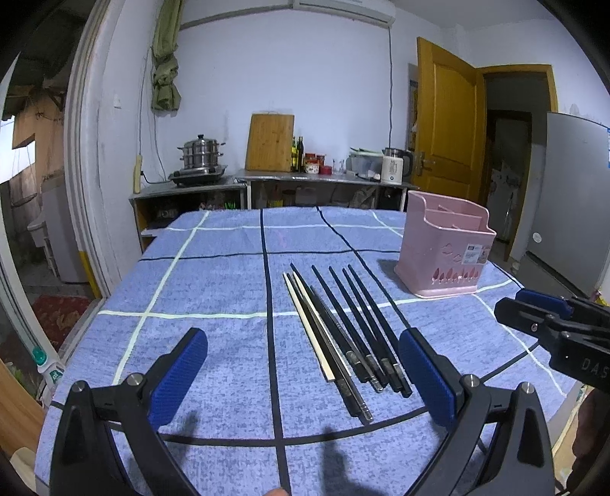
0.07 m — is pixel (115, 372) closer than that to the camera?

No

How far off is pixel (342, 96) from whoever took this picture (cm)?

Approximately 144.0 cm.

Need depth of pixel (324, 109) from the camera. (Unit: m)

It's 1.476 m away.

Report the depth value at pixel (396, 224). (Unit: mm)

622 mm from the camera.

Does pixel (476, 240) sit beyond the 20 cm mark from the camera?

Yes

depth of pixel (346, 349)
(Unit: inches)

8.8 in.

